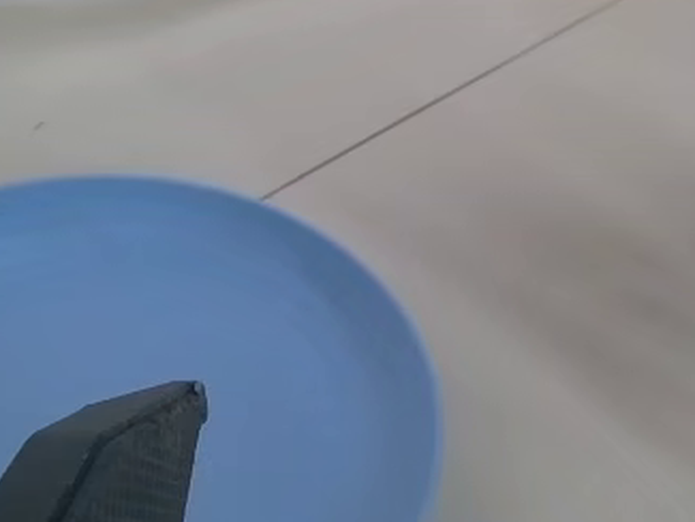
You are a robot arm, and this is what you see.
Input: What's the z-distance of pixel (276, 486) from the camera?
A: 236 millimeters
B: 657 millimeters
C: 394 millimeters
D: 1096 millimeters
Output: A: 236 millimeters
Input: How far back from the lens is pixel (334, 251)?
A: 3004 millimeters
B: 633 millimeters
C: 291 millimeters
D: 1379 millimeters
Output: C: 291 millimeters
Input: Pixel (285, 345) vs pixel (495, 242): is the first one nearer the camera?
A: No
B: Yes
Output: B: Yes
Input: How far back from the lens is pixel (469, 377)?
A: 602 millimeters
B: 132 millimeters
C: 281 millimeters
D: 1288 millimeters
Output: C: 281 millimeters
